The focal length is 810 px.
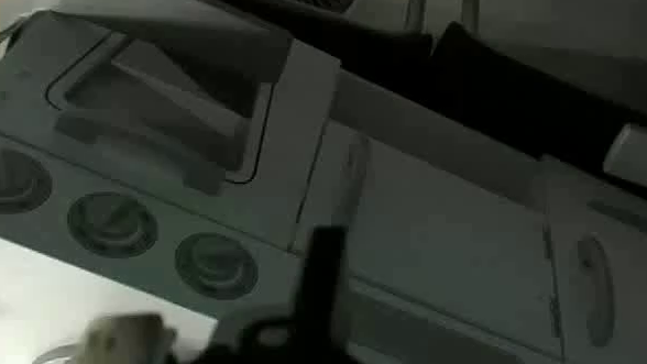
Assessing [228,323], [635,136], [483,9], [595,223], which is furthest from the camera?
[483,9]

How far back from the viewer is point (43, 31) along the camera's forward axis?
695mm

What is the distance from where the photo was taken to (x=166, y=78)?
2.327 feet

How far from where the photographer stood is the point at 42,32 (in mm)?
695

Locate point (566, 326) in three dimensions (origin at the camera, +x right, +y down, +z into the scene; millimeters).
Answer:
(207, 124, 672)

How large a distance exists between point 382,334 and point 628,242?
1.173 feet

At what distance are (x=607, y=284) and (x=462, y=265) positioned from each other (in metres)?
0.157

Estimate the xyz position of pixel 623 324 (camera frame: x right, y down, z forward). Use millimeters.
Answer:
(272, 131, 708)

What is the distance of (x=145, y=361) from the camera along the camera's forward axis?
0.109m

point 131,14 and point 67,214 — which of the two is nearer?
point 67,214

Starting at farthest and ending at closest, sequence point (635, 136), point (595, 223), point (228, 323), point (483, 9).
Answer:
point (483, 9) > point (595, 223) > point (635, 136) > point (228, 323)

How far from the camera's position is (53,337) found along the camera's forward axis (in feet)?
1.896

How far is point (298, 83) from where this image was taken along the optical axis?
2.603ft

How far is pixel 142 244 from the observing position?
571mm

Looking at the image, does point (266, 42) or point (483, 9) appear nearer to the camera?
point (266, 42)

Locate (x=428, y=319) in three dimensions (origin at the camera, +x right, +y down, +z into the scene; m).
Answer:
(0.081, 0.106, 0.615)

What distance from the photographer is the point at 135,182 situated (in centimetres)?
60.9

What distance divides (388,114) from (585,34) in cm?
64.0

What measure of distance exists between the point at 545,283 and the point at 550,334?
0.198ft

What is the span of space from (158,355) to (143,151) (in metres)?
0.533

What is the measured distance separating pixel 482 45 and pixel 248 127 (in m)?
0.311

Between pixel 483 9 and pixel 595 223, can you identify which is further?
pixel 483 9

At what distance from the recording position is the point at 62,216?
1.846 ft
